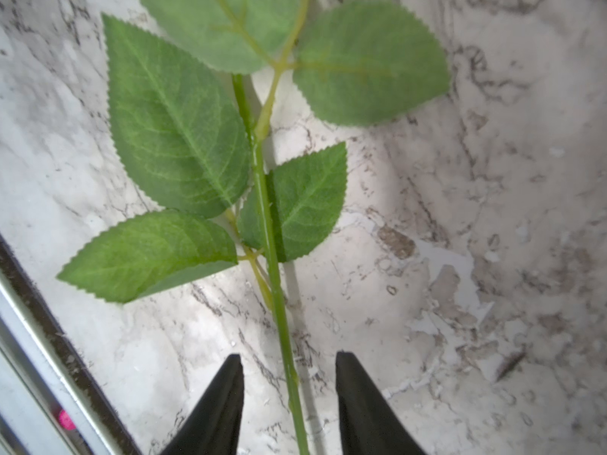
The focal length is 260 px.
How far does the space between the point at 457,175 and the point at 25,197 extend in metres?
0.177

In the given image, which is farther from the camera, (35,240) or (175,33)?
(35,240)

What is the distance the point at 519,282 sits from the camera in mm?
118

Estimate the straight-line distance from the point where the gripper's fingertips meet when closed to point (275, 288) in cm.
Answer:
2.9

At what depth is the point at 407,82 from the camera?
0.301 feet

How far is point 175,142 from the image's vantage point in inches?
3.11

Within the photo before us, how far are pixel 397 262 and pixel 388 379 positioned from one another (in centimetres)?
5.4

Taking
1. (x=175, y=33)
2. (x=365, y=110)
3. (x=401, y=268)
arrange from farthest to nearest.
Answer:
(x=401, y=268) → (x=365, y=110) → (x=175, y=33)

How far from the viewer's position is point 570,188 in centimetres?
11.1

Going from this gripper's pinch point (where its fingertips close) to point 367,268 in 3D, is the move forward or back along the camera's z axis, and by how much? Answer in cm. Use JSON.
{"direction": "forward", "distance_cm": 1.7}

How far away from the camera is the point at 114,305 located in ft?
0.356

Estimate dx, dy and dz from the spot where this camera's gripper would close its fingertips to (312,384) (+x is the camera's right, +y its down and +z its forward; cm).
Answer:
(1.1, 2.0, 2.8)

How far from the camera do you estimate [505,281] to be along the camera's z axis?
11.8 centimetres

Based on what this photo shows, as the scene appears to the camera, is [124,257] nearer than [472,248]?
Yes

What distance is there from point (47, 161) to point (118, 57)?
61 mm

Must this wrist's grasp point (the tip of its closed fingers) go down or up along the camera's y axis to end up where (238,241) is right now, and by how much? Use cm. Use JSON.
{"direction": "up", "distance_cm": 4.5}

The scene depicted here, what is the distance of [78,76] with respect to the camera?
0.089 meters

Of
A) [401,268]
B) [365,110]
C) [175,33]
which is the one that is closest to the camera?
[175,33]

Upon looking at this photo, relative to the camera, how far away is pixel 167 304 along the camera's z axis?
11.0cm

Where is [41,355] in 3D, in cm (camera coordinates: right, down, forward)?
(-12.0, 5.5, 10.7)

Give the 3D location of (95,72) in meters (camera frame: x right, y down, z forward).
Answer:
(-0.079, -0.055, 0.089)

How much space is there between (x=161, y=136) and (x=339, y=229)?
7.3 centimetres

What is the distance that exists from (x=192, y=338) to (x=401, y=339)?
9.7 cm

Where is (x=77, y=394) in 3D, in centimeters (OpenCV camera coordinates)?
(-10.8, 7.4, 11.3)

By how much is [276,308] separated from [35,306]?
0.110 meters

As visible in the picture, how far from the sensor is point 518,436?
0.136 m

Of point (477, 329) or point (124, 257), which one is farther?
point (477, 329)
